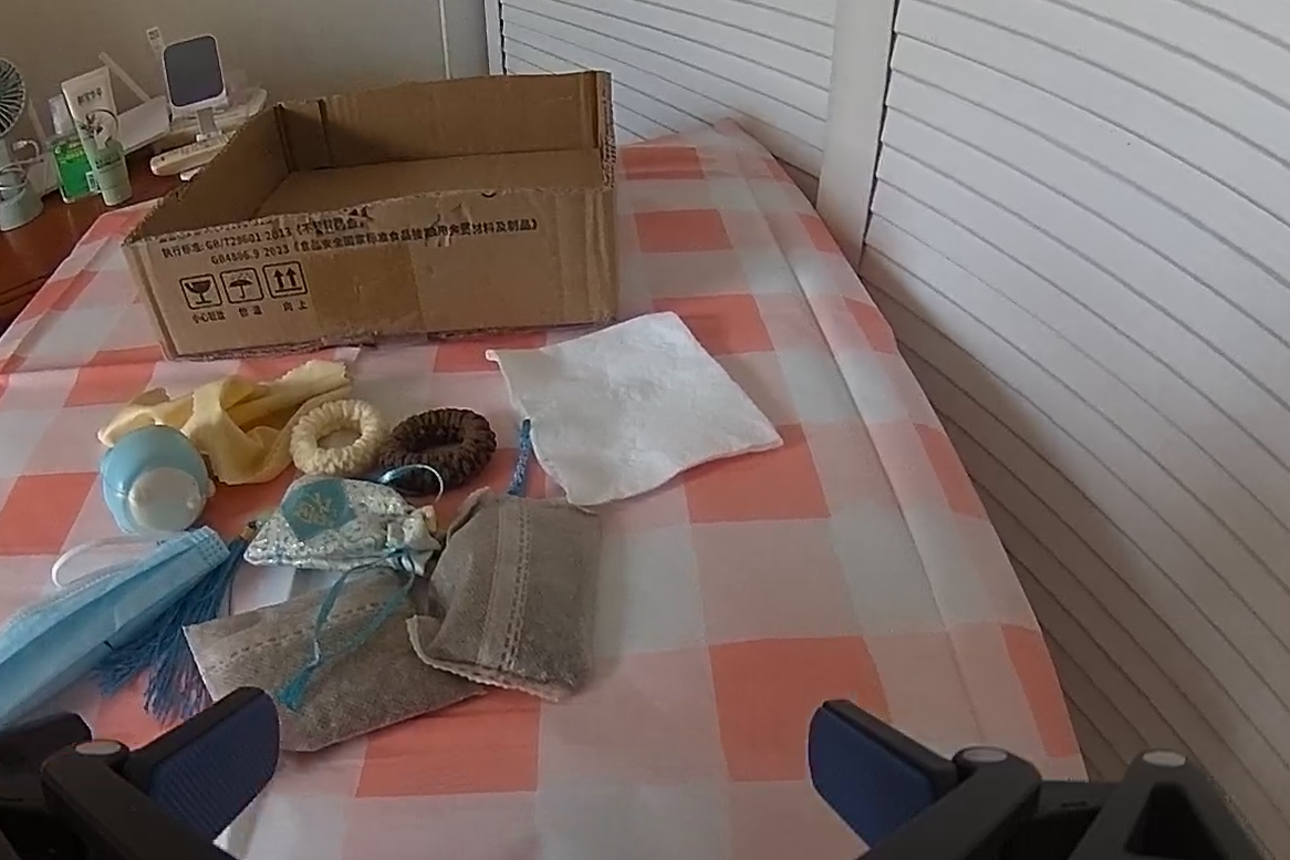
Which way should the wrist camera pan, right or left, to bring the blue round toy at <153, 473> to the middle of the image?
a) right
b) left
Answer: b
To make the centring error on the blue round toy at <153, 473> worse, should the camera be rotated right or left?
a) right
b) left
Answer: a
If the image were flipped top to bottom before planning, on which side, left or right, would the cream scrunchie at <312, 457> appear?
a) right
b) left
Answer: b
